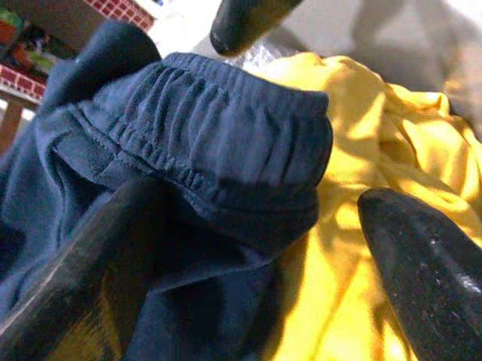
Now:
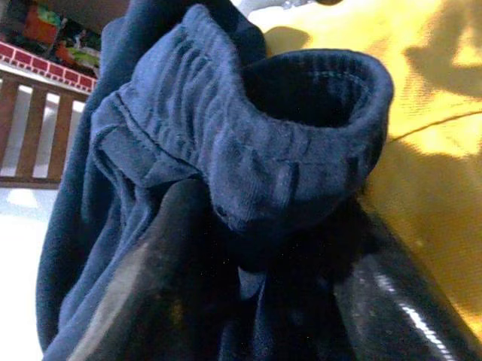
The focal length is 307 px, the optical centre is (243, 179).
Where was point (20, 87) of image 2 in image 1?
out of view
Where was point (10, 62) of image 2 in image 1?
out of view
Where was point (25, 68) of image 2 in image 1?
out of view
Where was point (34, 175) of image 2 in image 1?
out of view
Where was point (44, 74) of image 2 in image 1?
out of view
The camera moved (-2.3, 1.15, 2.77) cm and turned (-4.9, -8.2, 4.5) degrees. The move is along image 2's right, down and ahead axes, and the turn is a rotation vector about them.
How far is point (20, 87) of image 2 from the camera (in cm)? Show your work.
Match in image 1: out of view, so can't triangulate
Depth by eye ≈ 80.1 cm
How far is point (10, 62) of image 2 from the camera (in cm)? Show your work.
Match in image 1: out of view, so can't triangulate
Depth by eye ≈ 79.7 cm
